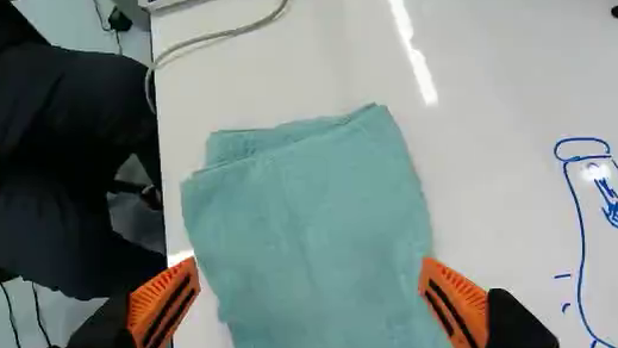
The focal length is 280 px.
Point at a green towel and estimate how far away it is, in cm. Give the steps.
Position in the image: (323, 274)
Edge pixels: (218, 314), (432, 254)
Size in the image = √((432 − 218)² + (314 − 254)²) = 222 px
True size ≈ 16.7 cm
Depth = focal length × true size / size in the image = 280 × 16.7 / 222 = 21.1 cm
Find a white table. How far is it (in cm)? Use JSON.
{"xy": [495, 35], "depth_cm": 26.1}
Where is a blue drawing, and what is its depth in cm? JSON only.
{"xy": [582, 261], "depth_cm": 20.4}
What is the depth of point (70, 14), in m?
1.468
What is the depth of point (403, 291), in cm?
20.2
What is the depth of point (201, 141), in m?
0.269
